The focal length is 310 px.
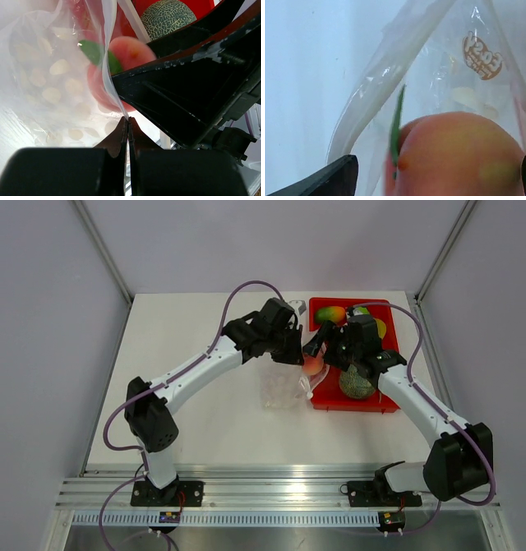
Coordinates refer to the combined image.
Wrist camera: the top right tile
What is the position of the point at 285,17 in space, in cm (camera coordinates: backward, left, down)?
(-65.4, 21.2, -15.6)

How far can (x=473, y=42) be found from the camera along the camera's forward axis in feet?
1.094

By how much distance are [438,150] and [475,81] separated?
0.216 meters

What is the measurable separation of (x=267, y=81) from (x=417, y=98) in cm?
44.8

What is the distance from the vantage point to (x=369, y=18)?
1.540 feet

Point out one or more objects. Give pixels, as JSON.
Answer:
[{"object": "zipper", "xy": [380, 79]}]

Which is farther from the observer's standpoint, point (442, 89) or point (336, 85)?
point (336, 85)

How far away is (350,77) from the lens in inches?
19.93

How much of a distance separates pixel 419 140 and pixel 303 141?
0.525 meters

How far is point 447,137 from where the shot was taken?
13.2cm

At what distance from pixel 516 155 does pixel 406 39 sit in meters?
0.289

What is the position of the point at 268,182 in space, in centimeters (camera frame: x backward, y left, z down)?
(-75.1, 29.2, 19.7)

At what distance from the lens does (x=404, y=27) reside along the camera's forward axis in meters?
0.410

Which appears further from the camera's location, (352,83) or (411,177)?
(352,83)

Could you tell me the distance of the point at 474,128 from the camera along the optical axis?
137 millimetres

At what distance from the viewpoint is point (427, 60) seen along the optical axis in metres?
0.377

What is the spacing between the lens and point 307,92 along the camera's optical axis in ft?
1.982
